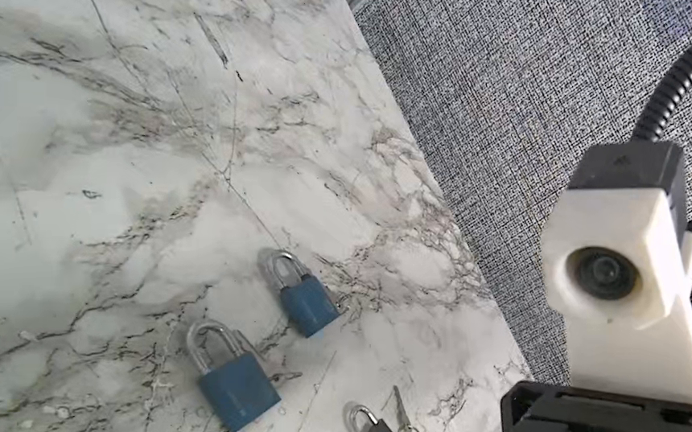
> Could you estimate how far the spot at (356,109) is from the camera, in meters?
0.65 meters
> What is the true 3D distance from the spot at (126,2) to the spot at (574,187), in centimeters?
40 centimeters
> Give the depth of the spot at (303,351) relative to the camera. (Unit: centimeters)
40 centimeters
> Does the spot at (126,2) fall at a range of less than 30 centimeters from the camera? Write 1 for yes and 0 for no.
0
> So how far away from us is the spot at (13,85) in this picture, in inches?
14 inches
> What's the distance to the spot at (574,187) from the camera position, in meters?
0.14 meters
